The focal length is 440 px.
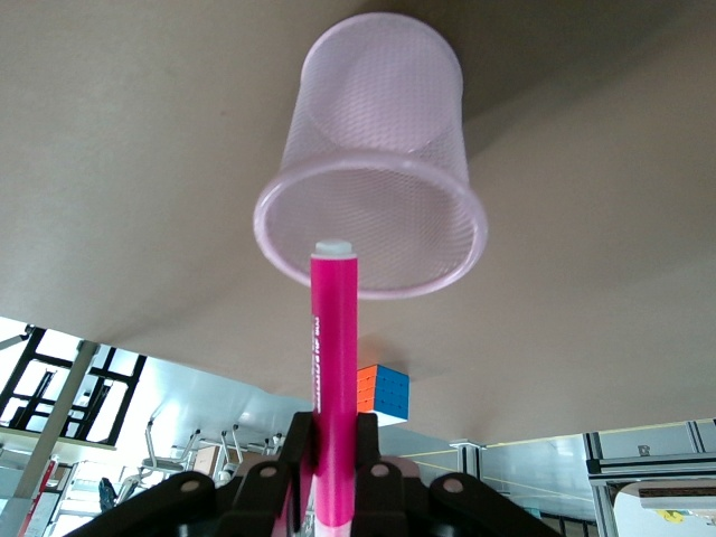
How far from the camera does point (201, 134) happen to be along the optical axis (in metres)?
0.249

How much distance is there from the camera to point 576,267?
1.113ft

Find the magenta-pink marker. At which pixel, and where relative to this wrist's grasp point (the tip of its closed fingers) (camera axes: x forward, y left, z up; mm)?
[332,358], offset (-26, -1, 35)

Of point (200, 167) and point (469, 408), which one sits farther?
point (469, 408)

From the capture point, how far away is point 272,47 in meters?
0.201

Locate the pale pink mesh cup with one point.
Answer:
(374, 168)

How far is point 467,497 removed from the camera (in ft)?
0.342

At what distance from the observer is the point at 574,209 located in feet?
0.927

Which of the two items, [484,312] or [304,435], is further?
[484,312]

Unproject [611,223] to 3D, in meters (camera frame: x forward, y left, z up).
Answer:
(0.292, -0.169, 0.034)

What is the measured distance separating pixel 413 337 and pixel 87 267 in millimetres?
326

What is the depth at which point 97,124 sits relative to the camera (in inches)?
9.73

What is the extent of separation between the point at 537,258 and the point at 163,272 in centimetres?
31.9

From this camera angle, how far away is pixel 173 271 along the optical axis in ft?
1.267

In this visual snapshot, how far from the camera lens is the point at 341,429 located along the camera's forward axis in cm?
14.3

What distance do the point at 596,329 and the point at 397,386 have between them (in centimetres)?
24.8

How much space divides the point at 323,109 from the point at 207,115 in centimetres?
11.0

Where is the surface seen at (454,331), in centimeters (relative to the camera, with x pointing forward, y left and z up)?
(45.5, -9.8, -6.1)

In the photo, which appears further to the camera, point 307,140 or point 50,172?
point 50,172
